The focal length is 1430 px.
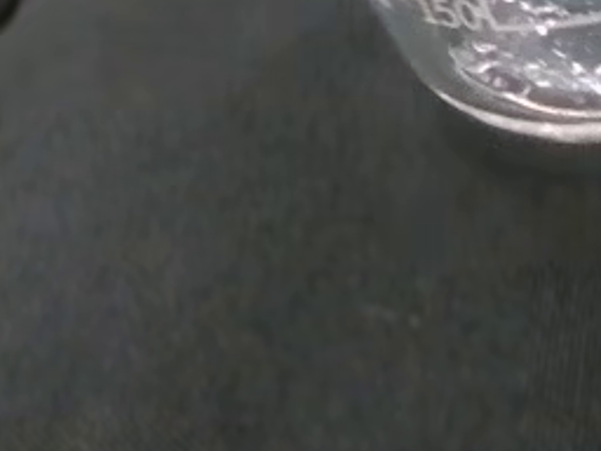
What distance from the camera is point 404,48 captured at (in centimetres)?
16.0

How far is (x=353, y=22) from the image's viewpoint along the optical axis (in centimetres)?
18.4

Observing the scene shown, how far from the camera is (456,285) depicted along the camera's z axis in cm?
14.7

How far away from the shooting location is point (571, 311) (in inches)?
5.44

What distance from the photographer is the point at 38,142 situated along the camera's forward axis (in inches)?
7.73

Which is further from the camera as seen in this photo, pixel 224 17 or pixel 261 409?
pixel 224 17

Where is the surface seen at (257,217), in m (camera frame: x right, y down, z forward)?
(-0.005, -0.001, 0.167)

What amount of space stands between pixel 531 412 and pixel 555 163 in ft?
0.102

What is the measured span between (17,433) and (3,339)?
16 millimetres

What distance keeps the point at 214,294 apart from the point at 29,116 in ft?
0.181

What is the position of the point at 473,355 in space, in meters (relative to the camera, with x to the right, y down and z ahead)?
(0.017, 0.013, 0.140)

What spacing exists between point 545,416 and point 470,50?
1.62 inches

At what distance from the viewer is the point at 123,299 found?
6.58 inches

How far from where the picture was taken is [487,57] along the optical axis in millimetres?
151

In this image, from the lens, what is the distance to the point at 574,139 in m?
0.152

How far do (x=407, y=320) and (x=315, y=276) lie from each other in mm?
14

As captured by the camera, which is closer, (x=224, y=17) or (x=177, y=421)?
(x=177, y=421)

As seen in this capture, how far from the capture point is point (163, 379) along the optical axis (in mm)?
155

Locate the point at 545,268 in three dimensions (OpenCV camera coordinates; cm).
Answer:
(2.4, 0.4, 14.3)
